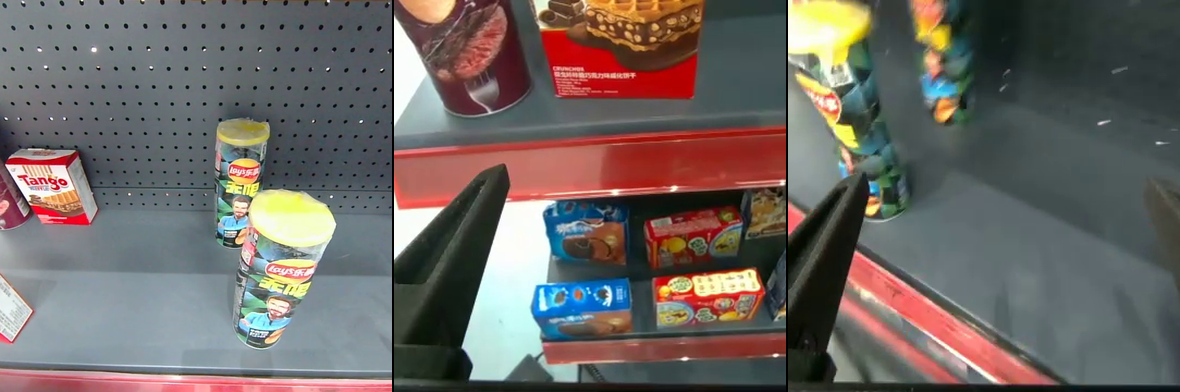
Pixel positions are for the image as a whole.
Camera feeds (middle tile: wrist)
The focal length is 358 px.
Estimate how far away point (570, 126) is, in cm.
21.5
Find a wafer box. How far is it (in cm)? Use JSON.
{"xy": [618, 44], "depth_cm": 20.3}
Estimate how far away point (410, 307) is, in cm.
7.3
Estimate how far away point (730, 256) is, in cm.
56.4
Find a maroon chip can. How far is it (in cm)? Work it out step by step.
Position in the image: (471, 55)
Opposite edges: (422, 61), (517, 36)
Apparent size = sqrt((517 - 422)^2 + (61 - 36)^2) = 98 px
Physical size: about 5.8 cm
Depth = focal length * physical size / apparent size = 358 * 5.8 / 98 = 21.2 cm
